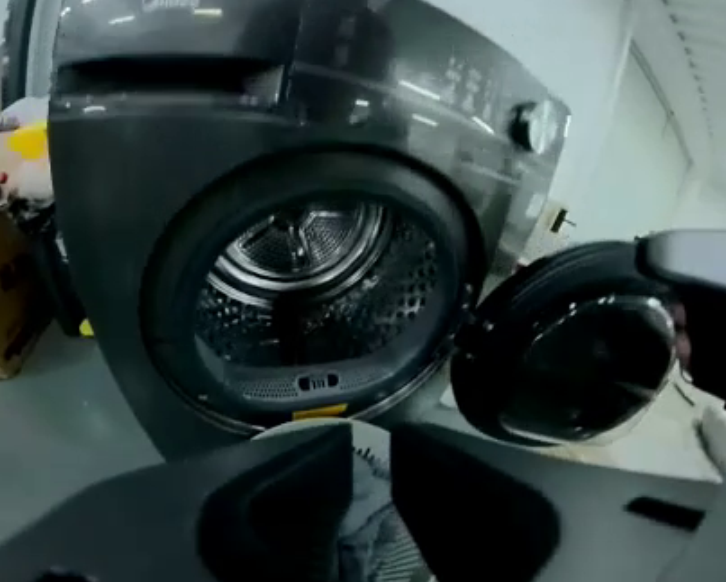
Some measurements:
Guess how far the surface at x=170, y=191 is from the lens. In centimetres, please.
The surface at x=170, y=191 sits about 19.1 centimetres away.
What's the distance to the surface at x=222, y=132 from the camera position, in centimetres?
That's 18.1 centimetres.
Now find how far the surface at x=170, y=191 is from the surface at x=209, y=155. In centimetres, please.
approx 4.5 centimetres
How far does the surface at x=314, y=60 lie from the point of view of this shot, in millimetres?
It's roughly 171 millimetres from the lens.
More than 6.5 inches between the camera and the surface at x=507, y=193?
yes
